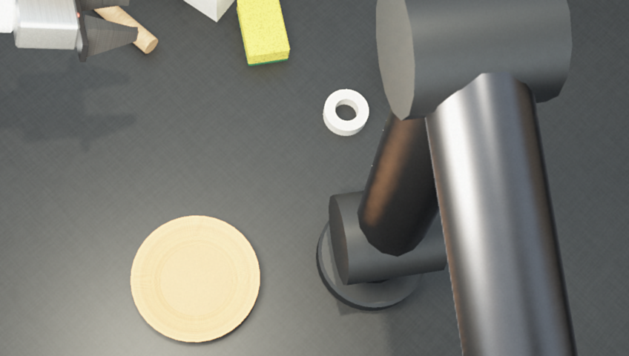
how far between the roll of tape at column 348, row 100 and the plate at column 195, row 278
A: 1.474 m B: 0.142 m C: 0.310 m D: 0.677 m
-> C: 0.310 m
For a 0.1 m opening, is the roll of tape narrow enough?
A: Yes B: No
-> A: Yes
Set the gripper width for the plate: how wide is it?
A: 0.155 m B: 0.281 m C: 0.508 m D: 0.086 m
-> A: 0.155 m
